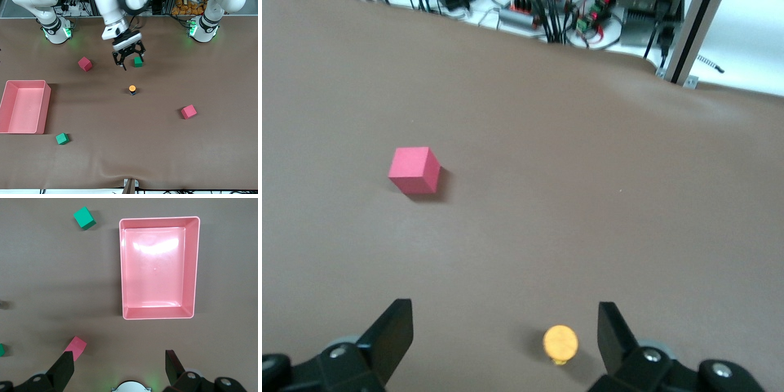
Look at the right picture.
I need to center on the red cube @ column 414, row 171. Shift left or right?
left
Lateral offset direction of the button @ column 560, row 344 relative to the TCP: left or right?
right
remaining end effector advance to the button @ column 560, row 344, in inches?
7.3 inches
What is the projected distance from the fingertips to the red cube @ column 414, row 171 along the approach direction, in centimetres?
35.5 centimetres
